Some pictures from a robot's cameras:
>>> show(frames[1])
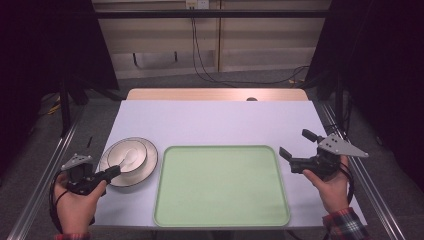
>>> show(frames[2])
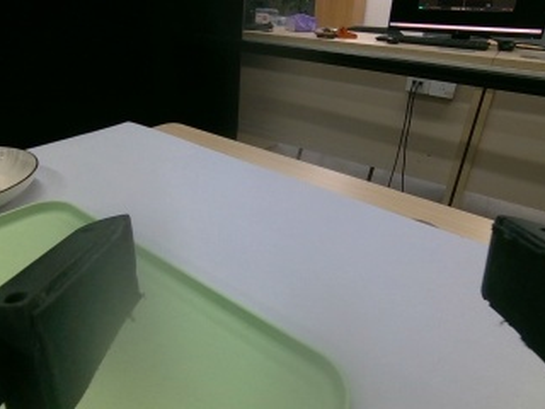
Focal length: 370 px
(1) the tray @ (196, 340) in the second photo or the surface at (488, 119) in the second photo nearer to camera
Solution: the tray @ (196, 340) in the second photo
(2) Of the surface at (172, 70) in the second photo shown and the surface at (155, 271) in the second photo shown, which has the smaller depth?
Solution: the surface at (155, 271) in the second photo shown
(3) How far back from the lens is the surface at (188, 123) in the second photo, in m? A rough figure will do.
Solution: about 1.3 m
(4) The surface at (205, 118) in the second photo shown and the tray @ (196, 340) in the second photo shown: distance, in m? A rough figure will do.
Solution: about 1.2 m
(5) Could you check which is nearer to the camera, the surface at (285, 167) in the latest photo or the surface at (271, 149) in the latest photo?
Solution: the surface at (285, 167) in the latest photo
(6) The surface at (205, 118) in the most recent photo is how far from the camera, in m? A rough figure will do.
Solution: about 1.3 m
